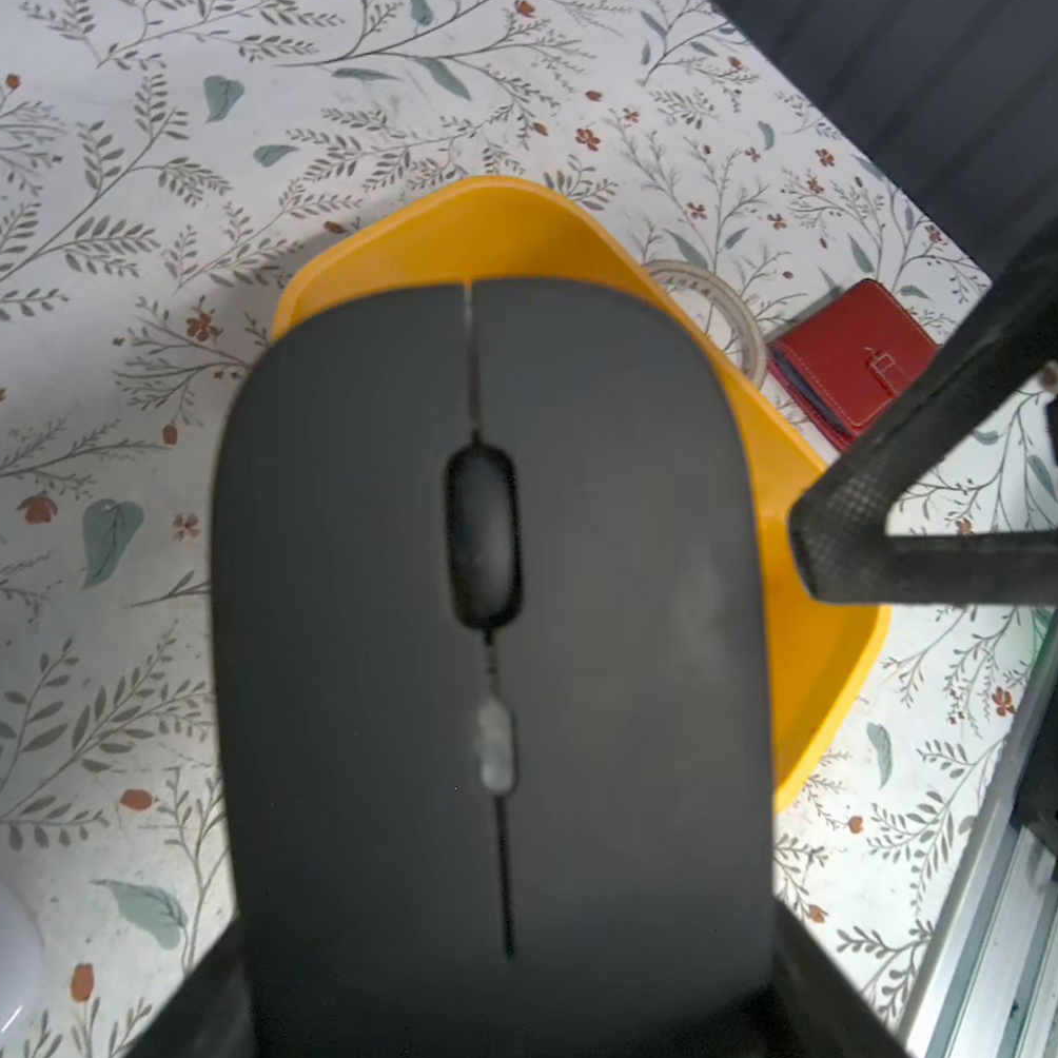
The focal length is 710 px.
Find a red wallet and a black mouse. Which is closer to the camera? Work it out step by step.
Red wallet: pixel (846, 359), depth ~ 40.4 cm
Black mouse: pixel (488, 623), depth ~ 6.6 cm
Comparison: 6.6 < 40.4
Closer: black mouse
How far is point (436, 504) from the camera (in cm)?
6.6
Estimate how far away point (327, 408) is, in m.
0.068
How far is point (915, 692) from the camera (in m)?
0.355
